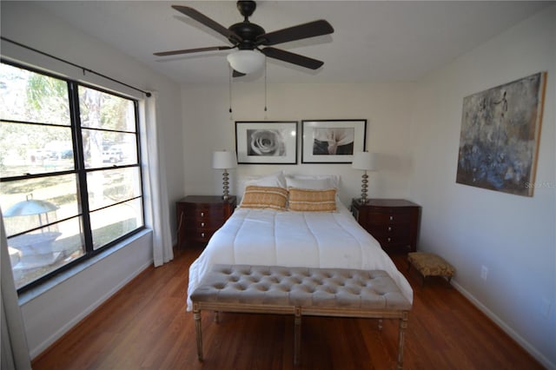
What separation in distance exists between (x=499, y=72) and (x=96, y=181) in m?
3.78

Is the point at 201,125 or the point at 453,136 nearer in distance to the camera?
the point at 453,136

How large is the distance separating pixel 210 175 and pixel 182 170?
449 mm

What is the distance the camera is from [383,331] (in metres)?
1.98

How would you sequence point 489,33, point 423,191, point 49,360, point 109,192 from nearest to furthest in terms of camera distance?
point 49,360
point 489,33
point 109,192
point 423,191

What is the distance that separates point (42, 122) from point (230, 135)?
2.26 metres

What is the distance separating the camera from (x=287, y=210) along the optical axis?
315 cm

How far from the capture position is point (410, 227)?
339 cm

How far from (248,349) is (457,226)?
95.3 inches

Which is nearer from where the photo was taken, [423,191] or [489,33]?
[489,33]

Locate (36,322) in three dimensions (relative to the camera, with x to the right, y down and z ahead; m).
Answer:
(-1.69, 0.96, 1.72)

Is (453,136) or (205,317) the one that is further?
(453,136)

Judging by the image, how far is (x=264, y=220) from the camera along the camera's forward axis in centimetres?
271

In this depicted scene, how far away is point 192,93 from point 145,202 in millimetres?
1823

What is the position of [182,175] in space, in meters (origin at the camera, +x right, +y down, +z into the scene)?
(-1.52, -0.15, 3.93)

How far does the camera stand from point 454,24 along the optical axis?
1.94 metres

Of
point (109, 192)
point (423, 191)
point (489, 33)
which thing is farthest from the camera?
point (423, 191)

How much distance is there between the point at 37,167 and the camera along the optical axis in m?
1.82

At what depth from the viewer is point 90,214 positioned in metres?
2.29

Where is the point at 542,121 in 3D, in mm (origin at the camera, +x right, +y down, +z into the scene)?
(1873, -452, 1741)

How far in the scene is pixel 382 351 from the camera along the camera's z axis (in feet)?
5.84

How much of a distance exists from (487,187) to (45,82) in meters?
3.74

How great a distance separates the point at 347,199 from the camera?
387cm
